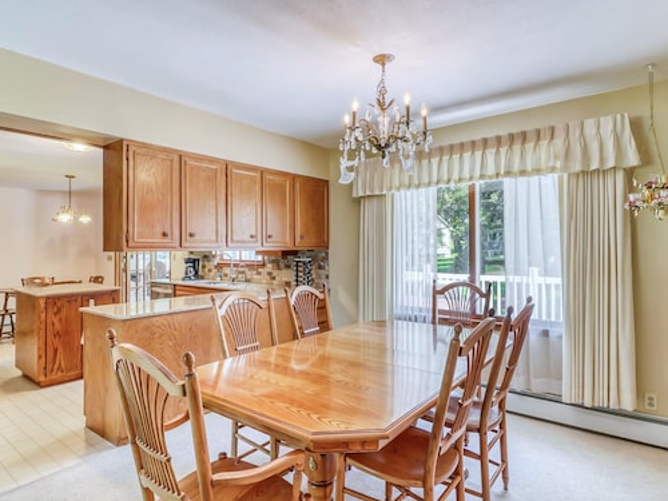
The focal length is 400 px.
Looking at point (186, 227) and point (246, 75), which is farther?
point (186, 227)

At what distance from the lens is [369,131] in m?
2.32

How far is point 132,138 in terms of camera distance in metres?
2.86

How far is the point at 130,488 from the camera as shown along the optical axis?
2161mm

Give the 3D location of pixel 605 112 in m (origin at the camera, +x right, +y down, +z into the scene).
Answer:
(1.94, -0.99, 3.08)

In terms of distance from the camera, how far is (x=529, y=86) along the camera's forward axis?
9.75 feet

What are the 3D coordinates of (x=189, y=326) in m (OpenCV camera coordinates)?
(-1.13, 0.59, 3.05)

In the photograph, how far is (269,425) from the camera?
51.5 inches

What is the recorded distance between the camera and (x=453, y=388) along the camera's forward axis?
1.55 meters

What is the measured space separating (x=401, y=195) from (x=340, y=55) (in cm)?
184

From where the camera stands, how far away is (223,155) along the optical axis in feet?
11.6

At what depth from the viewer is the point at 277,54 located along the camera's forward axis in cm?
241

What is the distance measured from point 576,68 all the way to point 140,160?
3007mm

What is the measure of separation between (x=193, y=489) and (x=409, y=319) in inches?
114

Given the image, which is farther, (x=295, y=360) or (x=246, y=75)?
(x=246, y=75)

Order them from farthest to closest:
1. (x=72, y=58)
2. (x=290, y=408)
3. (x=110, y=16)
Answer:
(x=72, y=58)
(x=110, y=16)
(x=290, y=408)

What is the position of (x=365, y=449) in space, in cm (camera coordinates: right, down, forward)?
(9, 61, 124)

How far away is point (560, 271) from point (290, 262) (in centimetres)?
274

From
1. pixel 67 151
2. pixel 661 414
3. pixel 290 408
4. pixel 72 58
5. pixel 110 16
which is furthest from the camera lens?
pixel 67 151

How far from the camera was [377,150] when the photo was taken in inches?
93.9

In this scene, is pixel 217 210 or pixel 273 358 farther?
pixel 217 210

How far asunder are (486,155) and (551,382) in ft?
6.20

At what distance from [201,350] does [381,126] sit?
7.05ft
